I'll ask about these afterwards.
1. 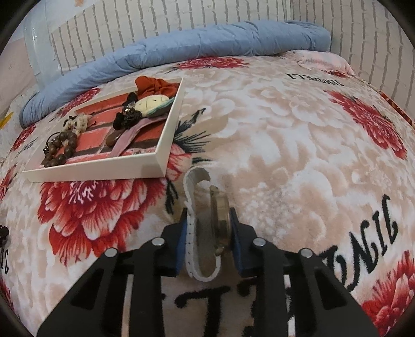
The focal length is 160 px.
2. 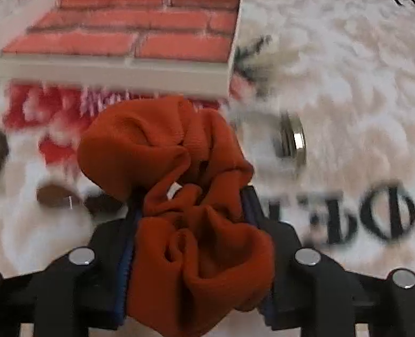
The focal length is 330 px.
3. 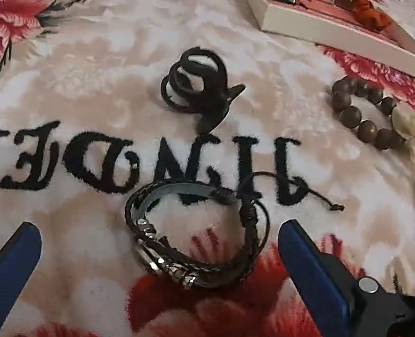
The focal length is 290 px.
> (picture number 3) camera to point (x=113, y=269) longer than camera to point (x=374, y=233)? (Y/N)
N
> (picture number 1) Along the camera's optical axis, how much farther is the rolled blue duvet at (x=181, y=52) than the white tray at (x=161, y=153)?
39.2 centimetres
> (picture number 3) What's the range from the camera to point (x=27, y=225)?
9.4 centimetres
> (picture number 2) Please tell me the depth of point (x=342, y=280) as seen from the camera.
7.1 centimetres
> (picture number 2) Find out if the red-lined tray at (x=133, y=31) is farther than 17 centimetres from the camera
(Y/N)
Y
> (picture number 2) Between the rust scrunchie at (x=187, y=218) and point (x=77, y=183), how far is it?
17.3 centimetres
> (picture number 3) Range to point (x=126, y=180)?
16.2 centimetres
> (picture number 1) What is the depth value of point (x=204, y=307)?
7.9 centimetres
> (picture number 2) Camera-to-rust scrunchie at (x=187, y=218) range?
9.6 centimetres
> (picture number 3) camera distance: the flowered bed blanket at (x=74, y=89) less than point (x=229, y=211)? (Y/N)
N
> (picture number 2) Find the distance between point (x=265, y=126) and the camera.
28.4 centimetres
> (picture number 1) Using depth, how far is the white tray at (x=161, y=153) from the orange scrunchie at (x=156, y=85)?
19.6 centimetres
